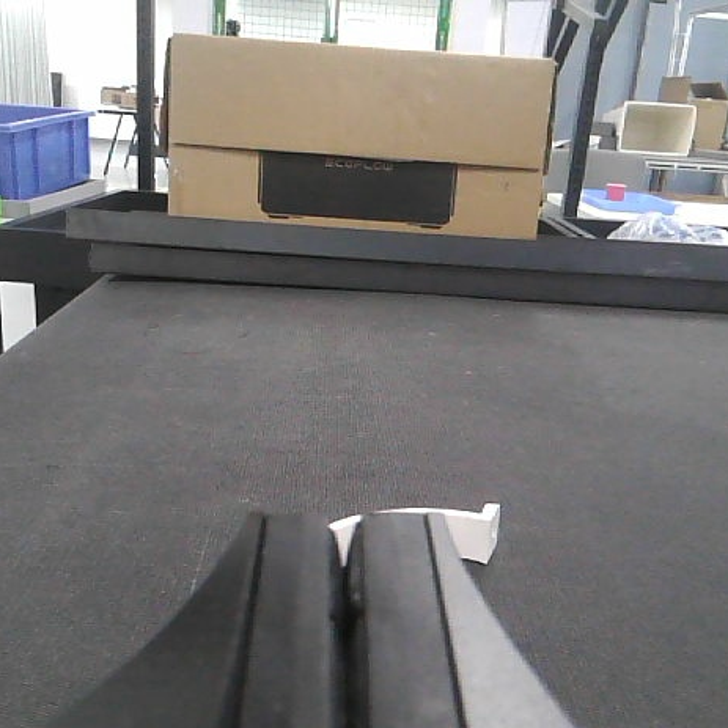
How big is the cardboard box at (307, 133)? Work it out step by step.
True size ≈ 46.0 cm
Opposite edges: (170, 124), (545, 149)
Size in pixels = √((545 − 170)² + (149 − 124)²) = 376 px
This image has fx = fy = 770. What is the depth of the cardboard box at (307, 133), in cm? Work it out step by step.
Depth = focal length × true size ÷ size in pixels = 770 × 46.0 ÷ 376 = 94.2 cm
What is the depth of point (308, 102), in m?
0.935
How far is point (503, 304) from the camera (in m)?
0.960
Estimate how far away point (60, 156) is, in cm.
171.5
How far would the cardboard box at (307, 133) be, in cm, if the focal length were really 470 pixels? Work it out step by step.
Depth = focal length × true size ÷ size in pixels = 470 × 46.0 ÷ 376 = 57.5 cm
